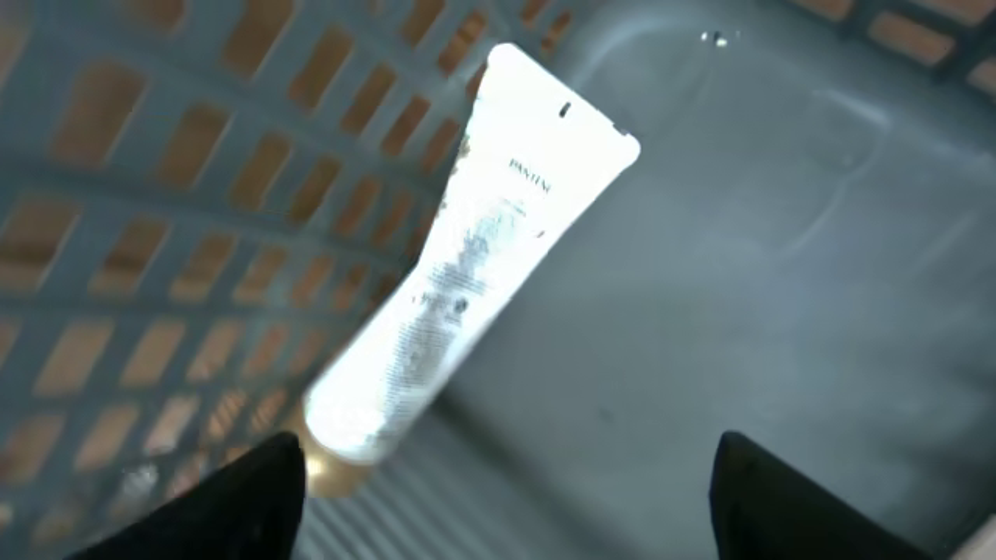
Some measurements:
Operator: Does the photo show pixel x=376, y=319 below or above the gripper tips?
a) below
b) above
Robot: b
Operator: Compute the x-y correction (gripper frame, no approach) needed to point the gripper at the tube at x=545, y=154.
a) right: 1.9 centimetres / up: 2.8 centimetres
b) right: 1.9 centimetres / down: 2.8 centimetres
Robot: a
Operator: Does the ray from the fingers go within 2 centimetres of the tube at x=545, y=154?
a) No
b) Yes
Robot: a
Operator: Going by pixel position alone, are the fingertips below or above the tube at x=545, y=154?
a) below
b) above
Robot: a
